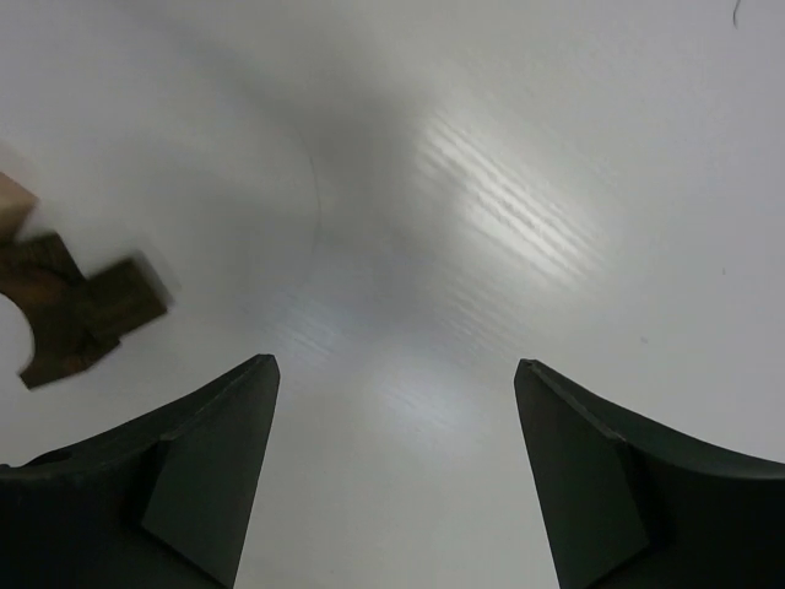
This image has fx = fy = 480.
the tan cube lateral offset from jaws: Left: 0.158 m
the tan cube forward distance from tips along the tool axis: 0.084 m
